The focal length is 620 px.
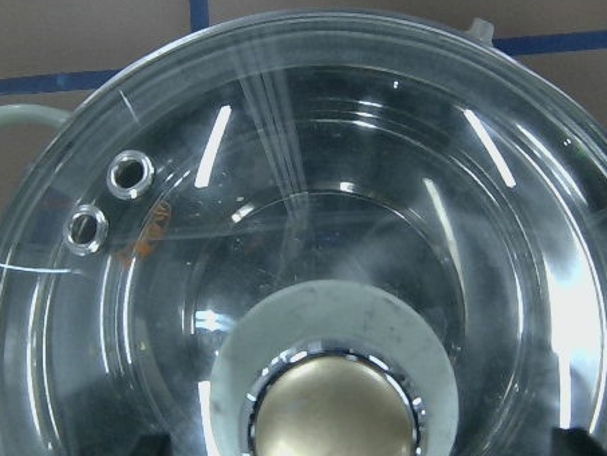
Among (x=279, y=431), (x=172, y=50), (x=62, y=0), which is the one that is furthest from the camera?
(x=62, y=0)

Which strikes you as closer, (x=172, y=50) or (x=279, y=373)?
(x=279, y=373)

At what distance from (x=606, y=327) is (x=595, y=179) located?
0.05 metres

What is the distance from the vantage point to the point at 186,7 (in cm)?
34.1

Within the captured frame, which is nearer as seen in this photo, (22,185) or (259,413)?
(259,413)

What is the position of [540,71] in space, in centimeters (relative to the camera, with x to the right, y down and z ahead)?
(12.8, -8.4, 33.4)

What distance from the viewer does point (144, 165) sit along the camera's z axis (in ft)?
0.72

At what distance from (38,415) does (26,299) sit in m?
0.04

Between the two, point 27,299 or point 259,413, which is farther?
point 27,299

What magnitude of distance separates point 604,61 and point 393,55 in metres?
0.18

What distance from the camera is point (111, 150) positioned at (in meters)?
0.21

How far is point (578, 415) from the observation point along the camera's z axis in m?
0.22

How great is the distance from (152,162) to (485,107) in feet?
0.38

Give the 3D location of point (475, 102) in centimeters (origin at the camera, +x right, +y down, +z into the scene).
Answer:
(5.8, -4.3, 21.0)

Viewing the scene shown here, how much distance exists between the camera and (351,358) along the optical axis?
15.1cm

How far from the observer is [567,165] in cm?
20.6

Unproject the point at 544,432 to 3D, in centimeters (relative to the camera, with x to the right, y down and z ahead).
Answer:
(8.8, 7.4, 22.7)

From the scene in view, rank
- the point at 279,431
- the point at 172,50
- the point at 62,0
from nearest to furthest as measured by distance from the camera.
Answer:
the point at 279,431
the point at 172,50
the point at 62,0

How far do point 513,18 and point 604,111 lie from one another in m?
0.07

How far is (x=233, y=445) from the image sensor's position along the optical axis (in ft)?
0.54

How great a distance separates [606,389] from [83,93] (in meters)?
0.29

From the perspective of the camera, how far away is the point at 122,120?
0.21 metres

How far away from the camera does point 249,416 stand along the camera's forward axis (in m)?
0.15
